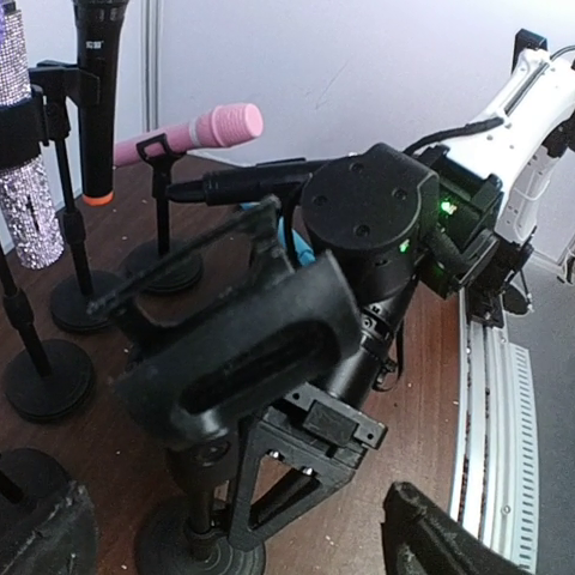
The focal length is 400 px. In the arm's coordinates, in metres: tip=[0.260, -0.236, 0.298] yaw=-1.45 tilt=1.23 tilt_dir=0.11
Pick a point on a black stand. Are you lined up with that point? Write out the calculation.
Black stand: at (50, 377)
Going straight down, the gripper lands: below the picture
Gap right in the picture ≈ -0.199 m
Gap up in the picture ≈ 0.204 m
Picture right, in the arm's axes = (cos(yaw), sin(yaw)) = (cos(-1.45), sin(-1.45)) = (0.121, -0.993)
Picture up, in the arm's axes = (-sin(yaw), cos(yaw)) = (0.993, 0.121)
Move = gap right × picture right + gap up × picture up = -0.199 × (0.121, -0.993) + 0.204 × (0.993, 0.121) = (0.178, 0.222) m
New position = tip + move = (0.260, -0.236) + (0.178, 0.222) = (0.438, -0.014) m
Distance to move = √(0.178² + 0.222²) = 0.285 m
Lined up (within 0.02 m)? 0.285 ≥ 0.02, so no
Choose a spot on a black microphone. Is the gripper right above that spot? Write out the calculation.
Black microphone: at (98, 17)
Going straight down, the gripper lands: below the picture
Gap right in the picture ≈ -0.116 m
Gap up in the picture ≈ 0.300 m
Picture right, in the arm's axes = (cos(yaw), sin(yaw)) = (cos(-1.45), sin(-1.45)) = (0.121, -0.993)
Picture up, in the arm's axes = (-sin(yaw), cos(yaw)) = (0.993, 0.121)
Move = gap right × picture right + gap up × picture up = -0.116 × (0.121, -0.993) + 0.300 × (0.993, 0.121) = (0.284, 0.151) m
New position = tip + move = (0.260, -0.236) + (0.284, 0.151) = (0.544, -0.085) m
Distance to move = √(0.284² + 0.151²) = 0.322 m
Lined up (within 0.02 m)? 0.322 ≥ 0.02, so no
